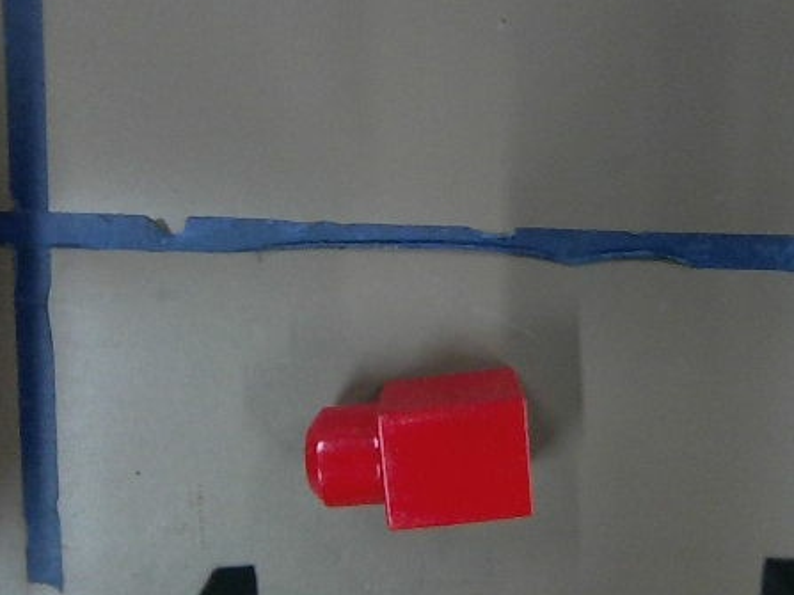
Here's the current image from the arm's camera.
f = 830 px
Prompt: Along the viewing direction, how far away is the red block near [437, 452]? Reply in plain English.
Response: 20.3cm or so.

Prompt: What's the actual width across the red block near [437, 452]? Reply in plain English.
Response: Looks like 3.9cm.

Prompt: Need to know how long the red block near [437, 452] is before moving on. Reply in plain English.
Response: That's around 5.6cm.

